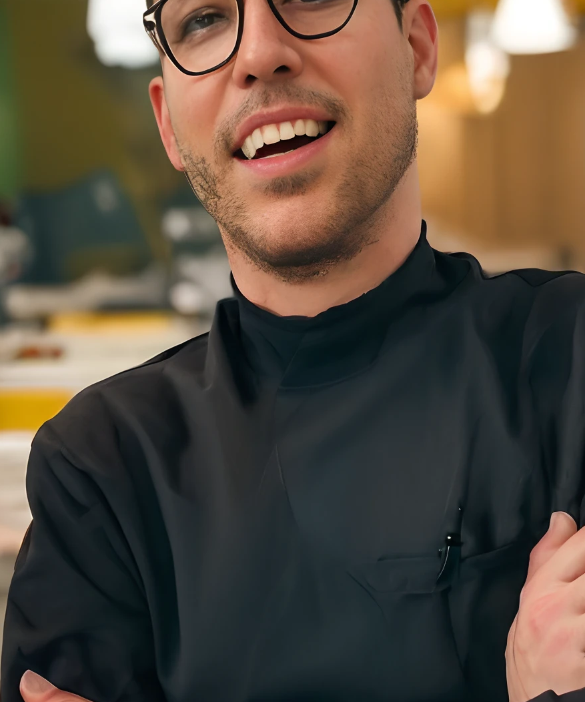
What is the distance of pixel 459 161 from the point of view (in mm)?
5826

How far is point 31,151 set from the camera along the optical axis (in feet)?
17.8

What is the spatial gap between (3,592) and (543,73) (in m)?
5.10

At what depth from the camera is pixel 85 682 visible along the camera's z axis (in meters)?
0.87

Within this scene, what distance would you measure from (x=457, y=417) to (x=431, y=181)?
4.99 metres

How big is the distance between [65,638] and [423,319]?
453 millimetres

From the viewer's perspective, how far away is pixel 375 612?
2.82 ft

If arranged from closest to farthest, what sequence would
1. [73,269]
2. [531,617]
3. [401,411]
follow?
[531,617]
[401,411]
[73,269]

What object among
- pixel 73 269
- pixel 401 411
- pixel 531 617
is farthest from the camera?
pixel 73 269

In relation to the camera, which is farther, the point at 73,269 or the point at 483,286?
the point at 73,269

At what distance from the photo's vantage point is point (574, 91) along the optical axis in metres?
5.80

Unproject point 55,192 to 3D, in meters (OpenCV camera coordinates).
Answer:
(-1.31, -0.88, 5.37)

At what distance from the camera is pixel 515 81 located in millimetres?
5929

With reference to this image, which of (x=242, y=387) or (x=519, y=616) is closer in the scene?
(x=519, y=616)

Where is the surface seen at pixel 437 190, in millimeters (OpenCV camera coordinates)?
(876, -966, 5727)

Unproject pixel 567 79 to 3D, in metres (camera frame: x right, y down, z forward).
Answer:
(1.71, -1.68, 5.84)

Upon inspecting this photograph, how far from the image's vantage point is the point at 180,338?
11.8 feet

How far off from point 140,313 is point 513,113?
102 inches

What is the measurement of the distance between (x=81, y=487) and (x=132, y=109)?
502 centimetres

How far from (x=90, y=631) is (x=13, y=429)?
1.69m

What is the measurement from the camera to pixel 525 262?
5816 millimetres

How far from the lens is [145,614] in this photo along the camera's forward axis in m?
0.92

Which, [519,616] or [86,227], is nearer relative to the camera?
[519,616]
